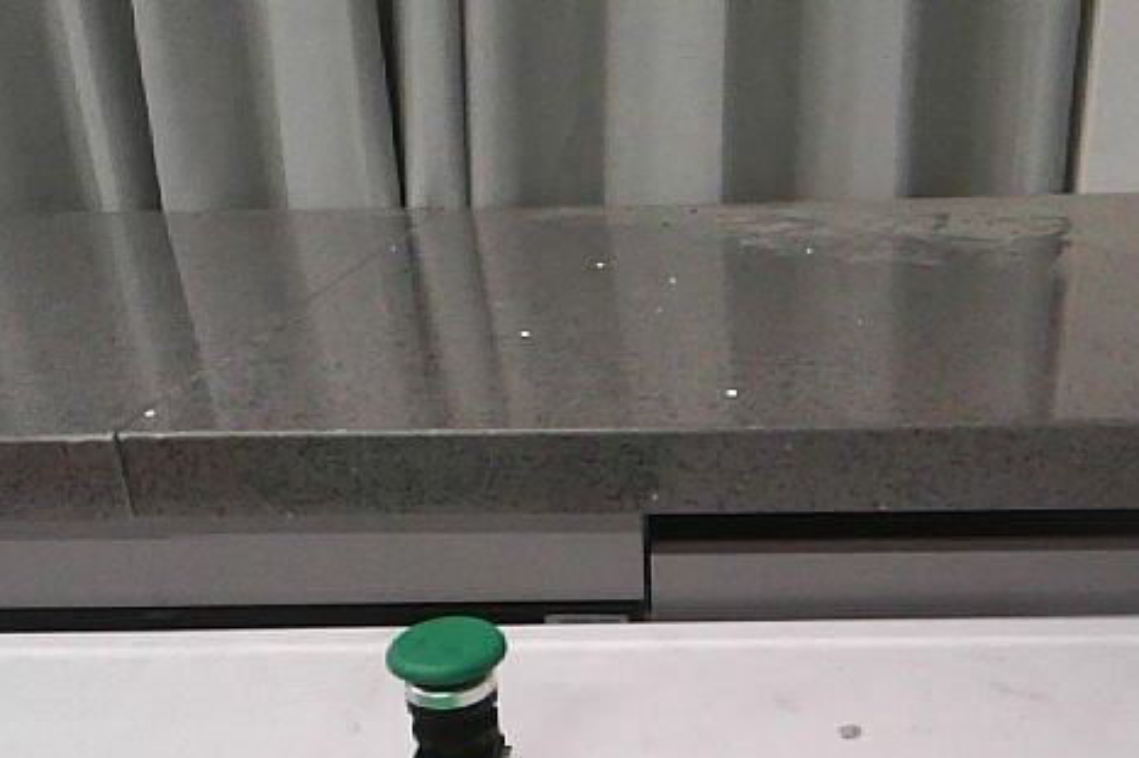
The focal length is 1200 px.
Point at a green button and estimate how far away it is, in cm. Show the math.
Position in the image: (445, 651)
Edges: (386, 653), (503, 653)
Apparent size = 503 - 386 = 117 px
Real size: about 3.8 cm
Distance from the camera = focal length * real size / apparent size = 1200 * 3.8 / 117 = 39.0 cm
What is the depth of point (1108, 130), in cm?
107.3
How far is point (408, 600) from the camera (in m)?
0.569
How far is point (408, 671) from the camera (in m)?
0.380
